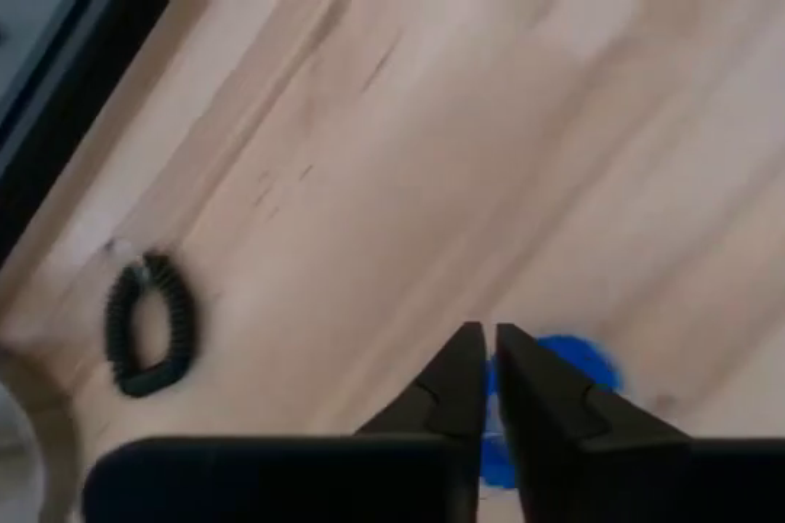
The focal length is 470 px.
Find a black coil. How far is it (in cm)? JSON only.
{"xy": [140, 382], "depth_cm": 18.1}
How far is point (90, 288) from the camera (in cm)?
19.5
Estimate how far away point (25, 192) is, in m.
0.194
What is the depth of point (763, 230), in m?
0.144
